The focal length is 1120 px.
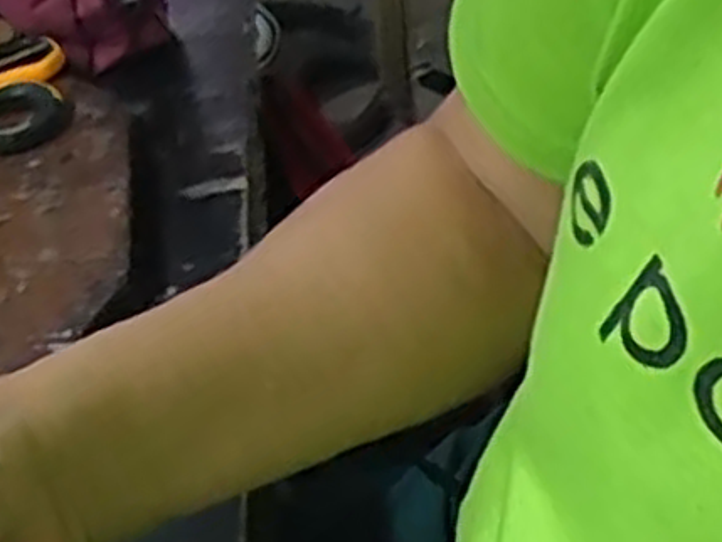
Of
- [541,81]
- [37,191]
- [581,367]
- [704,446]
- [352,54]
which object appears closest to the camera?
[704,446]

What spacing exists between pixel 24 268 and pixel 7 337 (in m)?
0.04

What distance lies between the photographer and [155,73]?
58.7 centimetres

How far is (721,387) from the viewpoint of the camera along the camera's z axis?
22.3 cm

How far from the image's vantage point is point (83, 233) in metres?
0.48

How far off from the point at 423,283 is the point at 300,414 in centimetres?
6.1

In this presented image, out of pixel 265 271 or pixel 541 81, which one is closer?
pixel 541 81

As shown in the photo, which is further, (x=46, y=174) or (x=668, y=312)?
(x=46, y=174)

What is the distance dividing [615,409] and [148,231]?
0.980 feet

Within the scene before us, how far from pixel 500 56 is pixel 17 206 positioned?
10.06 inches

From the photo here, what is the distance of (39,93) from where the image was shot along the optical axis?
0.54 metres

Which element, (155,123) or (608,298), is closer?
(608,298)

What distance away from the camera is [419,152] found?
402mm

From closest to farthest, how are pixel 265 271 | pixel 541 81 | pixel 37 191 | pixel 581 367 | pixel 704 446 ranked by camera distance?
pixel 704 446, pixel 581 367, pixel 541 81, pixel 265 271, pixel 37 191

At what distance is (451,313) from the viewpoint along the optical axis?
0.37m

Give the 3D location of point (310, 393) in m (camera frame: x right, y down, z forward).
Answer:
(-0.016, 0.037, 0.345)

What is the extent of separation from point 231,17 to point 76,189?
0.597ft

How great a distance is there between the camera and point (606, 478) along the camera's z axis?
24.4 centimetres

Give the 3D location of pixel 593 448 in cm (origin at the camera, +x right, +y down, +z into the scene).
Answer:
(4.9, 3.8, 24.7)

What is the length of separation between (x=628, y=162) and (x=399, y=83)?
1.43m

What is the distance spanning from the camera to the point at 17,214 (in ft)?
1.60

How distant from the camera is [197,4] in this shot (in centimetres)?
63.2

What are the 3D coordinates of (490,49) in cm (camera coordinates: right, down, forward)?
(3.8, -6.6, 33.6)
